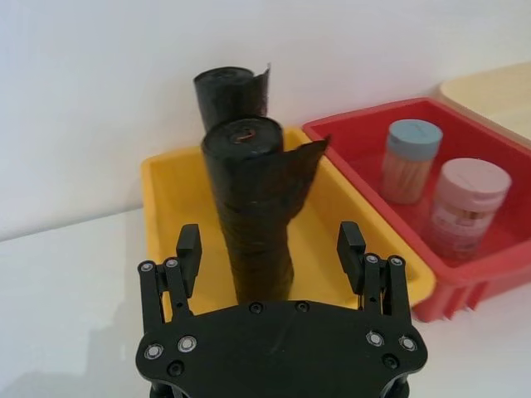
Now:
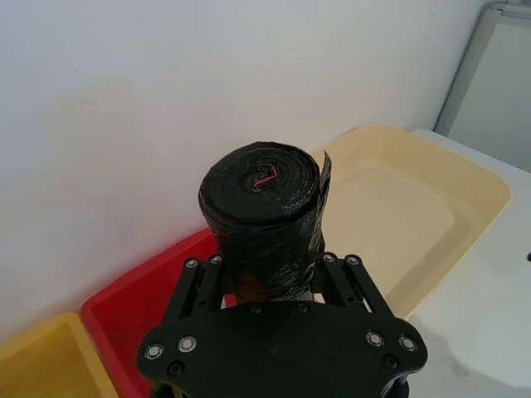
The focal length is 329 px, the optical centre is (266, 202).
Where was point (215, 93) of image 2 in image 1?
out of view
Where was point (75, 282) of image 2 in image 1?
[299, 108]
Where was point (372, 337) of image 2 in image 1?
on the gripper
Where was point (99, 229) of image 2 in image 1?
[333, 59]
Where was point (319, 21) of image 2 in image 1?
out of view
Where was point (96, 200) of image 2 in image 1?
[342, 27]
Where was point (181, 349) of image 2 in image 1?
on the gripper
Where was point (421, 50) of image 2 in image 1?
out of view
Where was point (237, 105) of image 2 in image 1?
out of view
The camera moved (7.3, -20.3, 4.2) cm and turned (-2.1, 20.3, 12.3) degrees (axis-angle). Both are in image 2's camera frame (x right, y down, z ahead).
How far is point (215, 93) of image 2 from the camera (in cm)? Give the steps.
In image 1: out of view, so can't triangulate
Estimated depth ≈ 33.5 cm
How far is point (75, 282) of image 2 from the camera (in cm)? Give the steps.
In image 1: (299, 108)
Lens distortion: small
Corrected for the turn = (299, 108) rotated by (2.1, -20.3, -12.3) degrees = (157, 99)
Shift in y = 99 − 282 = -183 px
Pixels from centre = 99 − 202 = -103 px
Depth = (focal length × move down − pixels from centre × move ahead) ÷ shift = (329 × (-20.3) − (-103) × 4.2) ÷ (-183) = (-6678.7 − (-432.6)) ÷ (-183) = -6246.1 ÷ (-183) = 34.1 cm
